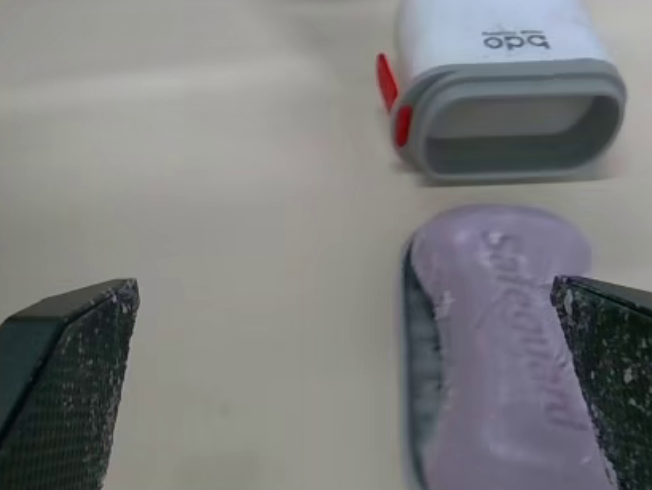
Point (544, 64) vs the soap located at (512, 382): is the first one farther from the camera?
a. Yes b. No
a. Yes
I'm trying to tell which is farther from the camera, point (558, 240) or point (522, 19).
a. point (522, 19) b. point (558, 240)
a. point (522, 19)
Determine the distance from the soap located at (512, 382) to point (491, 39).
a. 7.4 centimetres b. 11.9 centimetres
b. 11.9 centimetres
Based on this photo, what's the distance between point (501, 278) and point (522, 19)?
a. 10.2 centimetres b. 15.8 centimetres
a. 10.2 centimetres
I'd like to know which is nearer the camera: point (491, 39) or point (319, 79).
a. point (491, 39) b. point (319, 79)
a. point (491, 39)
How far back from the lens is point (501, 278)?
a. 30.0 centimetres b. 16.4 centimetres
b. 16.4 centimetres
